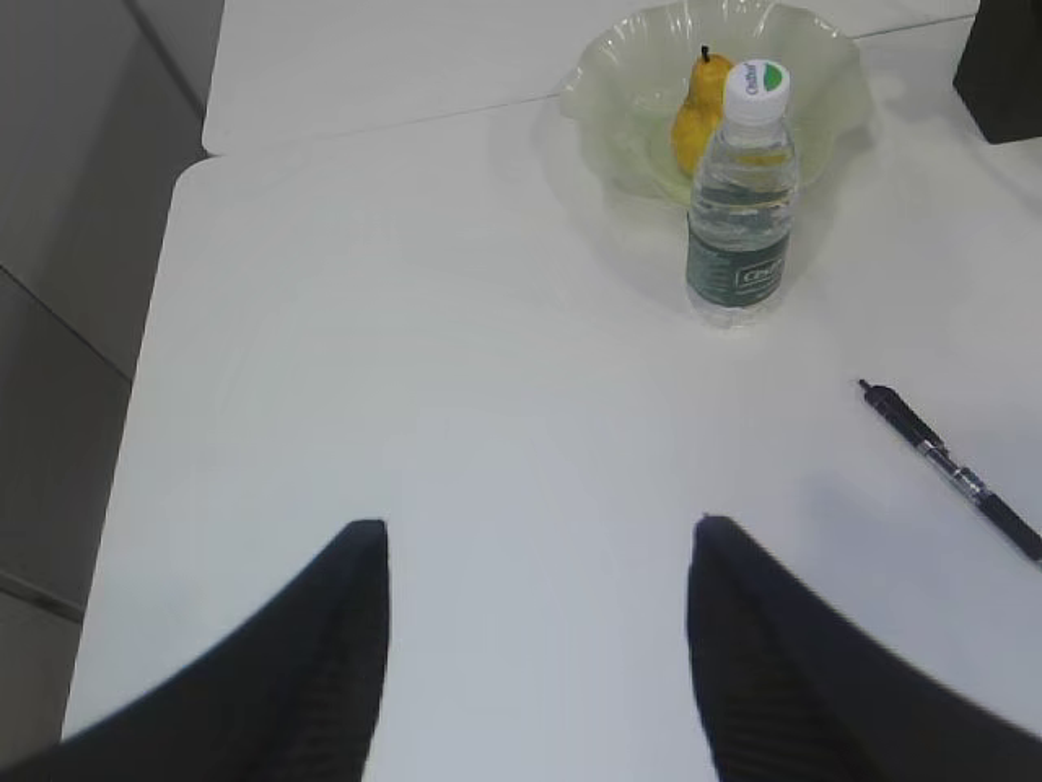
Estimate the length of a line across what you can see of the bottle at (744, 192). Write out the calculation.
Actual size ≈ 5.6 cm
Edges: (694, 184), (795, 201)
Size in pixels = sqrt((795 - 694)^2 + (201 - 184)^2) = 102 px
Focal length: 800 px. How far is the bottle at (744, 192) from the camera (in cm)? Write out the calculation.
Distance from the camera = focal length * actual size / size in pixels = 800 * 5.6 / 102 = 43.9 cm
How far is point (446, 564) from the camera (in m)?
0.473
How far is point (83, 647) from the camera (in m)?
0.482
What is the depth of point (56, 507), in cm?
108.3
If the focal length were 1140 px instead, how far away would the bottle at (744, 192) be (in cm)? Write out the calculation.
Distance from the camera = focal length * actual size / size in pixels = 1140 * 5.6 / 102 = 62.6 cm
